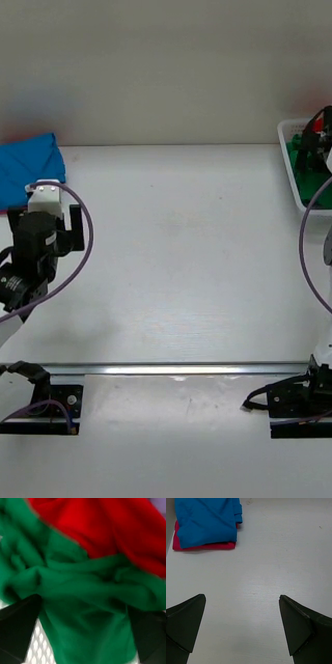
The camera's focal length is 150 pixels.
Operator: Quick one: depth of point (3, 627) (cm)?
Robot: The depth is 8.7 centimeters.
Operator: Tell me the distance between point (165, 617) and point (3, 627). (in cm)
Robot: Estimated: 9.3 centimeters.
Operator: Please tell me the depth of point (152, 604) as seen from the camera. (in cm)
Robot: Point (152, 604) sits about 9.9 centimeters away.
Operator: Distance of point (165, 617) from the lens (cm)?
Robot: Roughly 8.8 centimeters.
